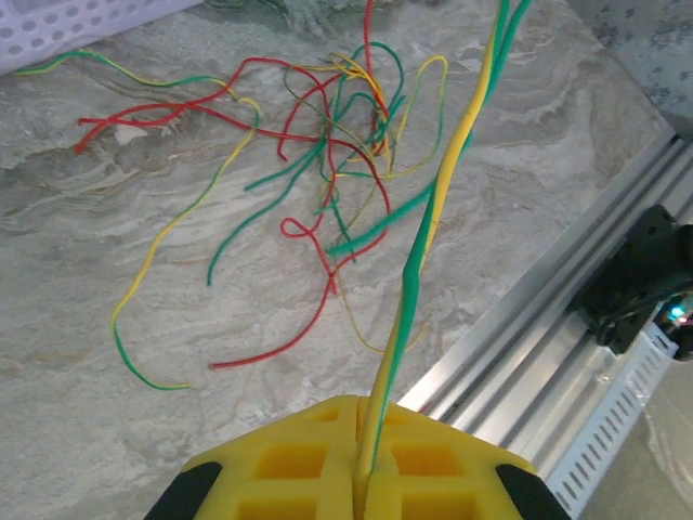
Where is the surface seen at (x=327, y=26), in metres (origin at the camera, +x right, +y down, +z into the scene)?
(-0.024, -0.233, 0.420)

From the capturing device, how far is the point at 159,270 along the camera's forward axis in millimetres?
300

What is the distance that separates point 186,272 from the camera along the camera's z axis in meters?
0.305

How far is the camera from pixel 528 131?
468 mm

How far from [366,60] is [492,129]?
150 mm

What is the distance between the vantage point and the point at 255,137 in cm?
35.6

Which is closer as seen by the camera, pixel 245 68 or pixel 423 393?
pixel 423 393

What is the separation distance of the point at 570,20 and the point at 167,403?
2.133 feet

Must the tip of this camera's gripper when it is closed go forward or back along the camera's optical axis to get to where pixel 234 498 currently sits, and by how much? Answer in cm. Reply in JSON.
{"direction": "back", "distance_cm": 3.7}

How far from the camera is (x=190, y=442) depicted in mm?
274

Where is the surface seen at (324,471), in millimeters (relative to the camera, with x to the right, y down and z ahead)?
(-4, 31, 62)

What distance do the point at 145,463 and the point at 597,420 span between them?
0.370 m

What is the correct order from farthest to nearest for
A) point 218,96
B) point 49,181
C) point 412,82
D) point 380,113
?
point 412,82 > point 380,113 > point 218,96 > point 49,181

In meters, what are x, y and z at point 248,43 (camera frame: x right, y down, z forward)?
(-0.094, -0.197, 0.383)

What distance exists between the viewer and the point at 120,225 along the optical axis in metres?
0.300

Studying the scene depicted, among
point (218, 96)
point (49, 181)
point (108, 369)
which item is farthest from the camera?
point (218, 96)

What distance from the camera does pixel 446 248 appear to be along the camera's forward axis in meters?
0.384

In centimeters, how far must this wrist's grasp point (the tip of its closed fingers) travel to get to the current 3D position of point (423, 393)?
25.8

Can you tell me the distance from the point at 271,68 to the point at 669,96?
1.908 ft

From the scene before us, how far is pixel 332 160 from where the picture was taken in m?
0.374

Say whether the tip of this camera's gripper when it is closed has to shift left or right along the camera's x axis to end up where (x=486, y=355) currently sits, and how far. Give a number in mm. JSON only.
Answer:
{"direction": "right", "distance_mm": 115}

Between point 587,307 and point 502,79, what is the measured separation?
0.266 metres

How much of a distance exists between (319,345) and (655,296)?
338 mm

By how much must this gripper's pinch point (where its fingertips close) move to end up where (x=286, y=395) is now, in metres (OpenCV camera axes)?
(-0.048, 0.061, 0.209)

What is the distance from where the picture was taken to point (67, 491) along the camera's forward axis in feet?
0.808

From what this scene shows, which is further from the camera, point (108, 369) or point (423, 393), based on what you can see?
point (423, 393)

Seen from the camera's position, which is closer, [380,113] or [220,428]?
[220,428]
